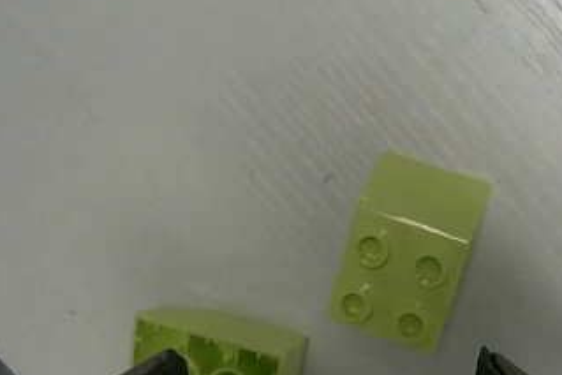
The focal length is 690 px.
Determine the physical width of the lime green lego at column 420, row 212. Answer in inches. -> Best guess: 1.2 inches.
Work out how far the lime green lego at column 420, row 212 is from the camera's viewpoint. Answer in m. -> Roughly 0.180 meters.
